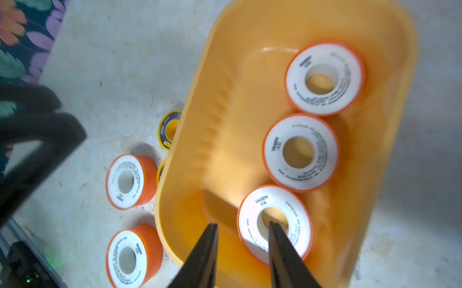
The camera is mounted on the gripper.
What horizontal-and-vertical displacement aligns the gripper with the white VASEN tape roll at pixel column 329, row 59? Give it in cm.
The move is 8.8 cm to the right and 8.4 cm up.
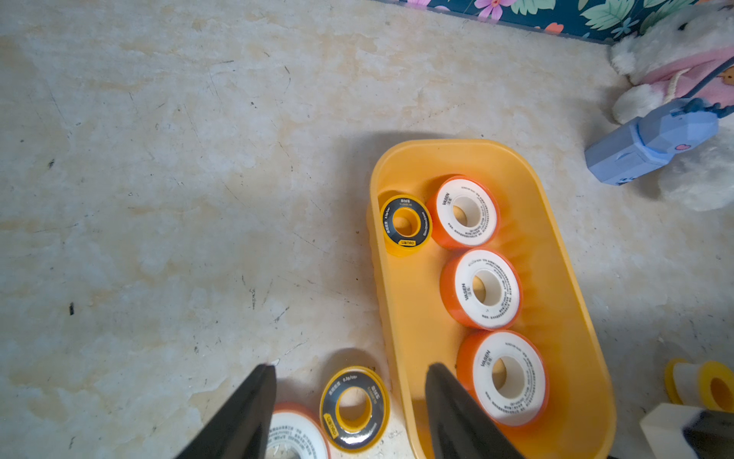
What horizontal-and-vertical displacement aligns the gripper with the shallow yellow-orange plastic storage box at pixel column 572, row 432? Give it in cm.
The move is 15.8 cm to the right and 12.1 cm down.
